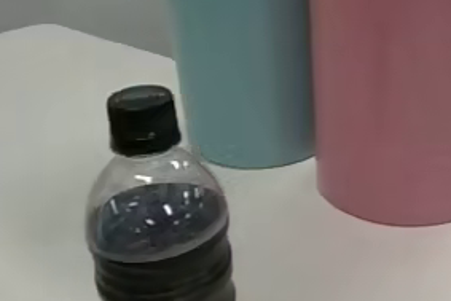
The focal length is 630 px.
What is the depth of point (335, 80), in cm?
46.9
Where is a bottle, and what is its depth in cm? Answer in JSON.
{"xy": [155, 231], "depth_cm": 27.3}
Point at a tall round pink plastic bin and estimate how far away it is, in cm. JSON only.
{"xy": [410, 37], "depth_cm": 42.1}
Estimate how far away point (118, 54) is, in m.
0.923
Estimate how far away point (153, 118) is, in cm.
27.0
